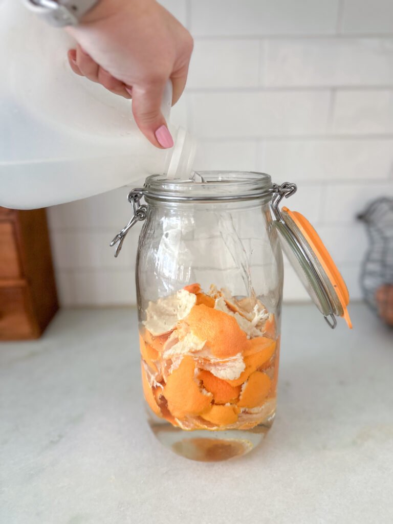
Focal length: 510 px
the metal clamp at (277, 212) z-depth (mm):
407
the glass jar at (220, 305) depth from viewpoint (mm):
398
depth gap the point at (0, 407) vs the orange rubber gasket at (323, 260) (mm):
115
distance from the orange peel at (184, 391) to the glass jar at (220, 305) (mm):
70
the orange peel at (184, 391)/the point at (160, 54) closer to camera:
point at (160, 54)
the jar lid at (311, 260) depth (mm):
377
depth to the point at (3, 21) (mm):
327
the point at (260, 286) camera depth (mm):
424
